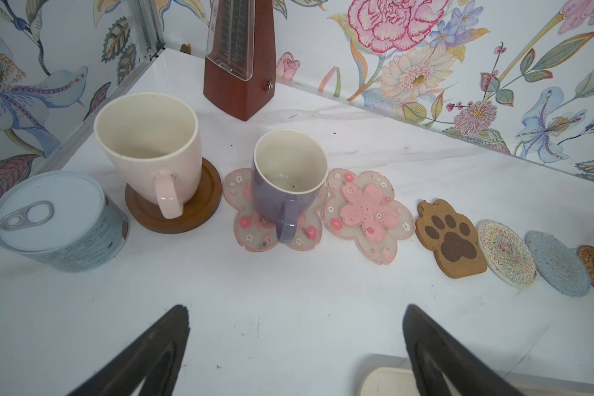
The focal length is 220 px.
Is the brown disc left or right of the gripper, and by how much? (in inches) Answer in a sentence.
Lining my fingers up with the brown disc takes a sideways move of 4.4 in left.
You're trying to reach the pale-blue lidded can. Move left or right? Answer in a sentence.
In this image, the pale-blue lidded can sits on the gripper's left.
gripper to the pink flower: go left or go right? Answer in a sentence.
The lateral correction needed for the pink flower is to the left.
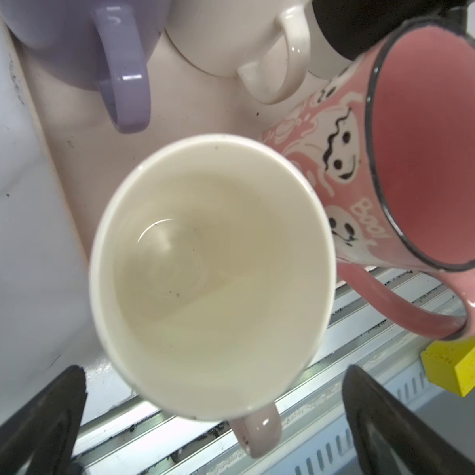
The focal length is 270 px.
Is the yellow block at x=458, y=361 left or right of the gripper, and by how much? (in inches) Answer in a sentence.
Lining my fingers up with the yellow block at x=458, y=361 takes a sideways move of 8.6 in right.
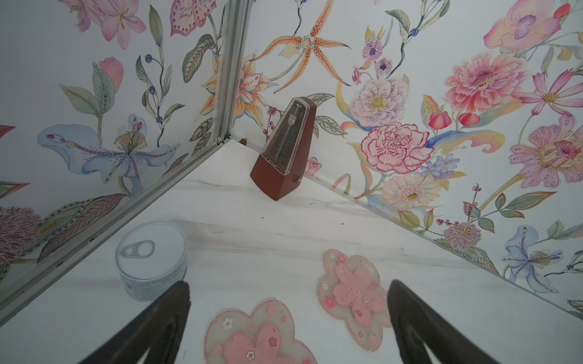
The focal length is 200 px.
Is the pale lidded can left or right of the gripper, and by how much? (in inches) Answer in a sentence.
Lining my fingers up with the pale lidded can takes a sideways move of 6.3 in left.
